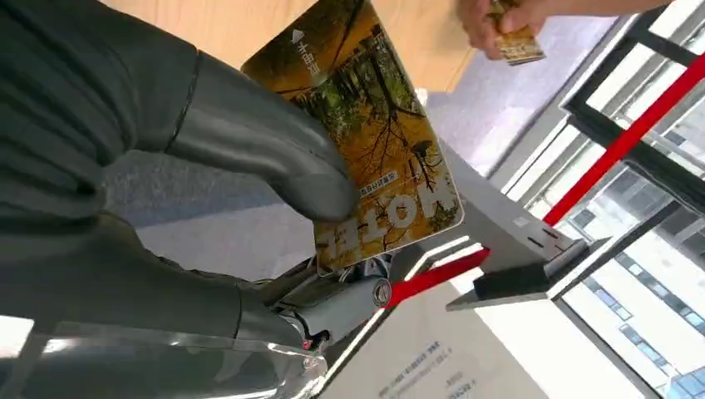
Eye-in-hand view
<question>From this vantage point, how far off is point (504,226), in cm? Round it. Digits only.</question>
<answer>102</answer>
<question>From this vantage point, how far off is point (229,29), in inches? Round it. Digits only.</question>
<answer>11</answer>
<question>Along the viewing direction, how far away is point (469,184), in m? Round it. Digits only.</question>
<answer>1.12</answer>
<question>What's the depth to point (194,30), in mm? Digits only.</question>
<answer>258</answer>
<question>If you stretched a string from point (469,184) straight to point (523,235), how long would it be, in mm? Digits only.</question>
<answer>218</answer>
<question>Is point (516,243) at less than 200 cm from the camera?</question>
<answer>yes</answer>
